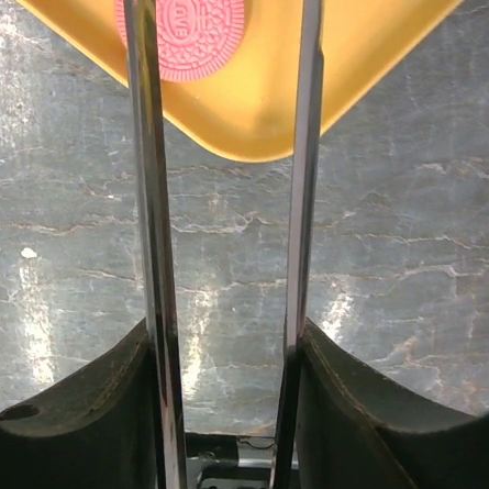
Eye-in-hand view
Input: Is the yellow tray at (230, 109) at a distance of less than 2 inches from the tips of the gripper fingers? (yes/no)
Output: no
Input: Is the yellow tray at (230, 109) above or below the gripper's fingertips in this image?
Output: above
